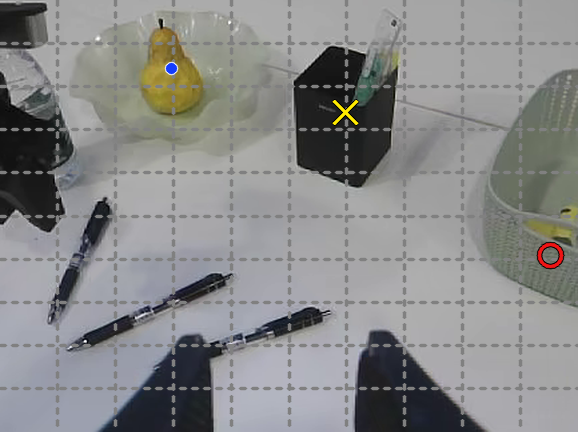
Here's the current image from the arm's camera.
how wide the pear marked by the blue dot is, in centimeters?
About 6.0cm
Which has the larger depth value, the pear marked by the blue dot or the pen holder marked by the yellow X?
The pear
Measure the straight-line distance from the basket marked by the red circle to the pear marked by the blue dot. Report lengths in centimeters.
About 42.7cm
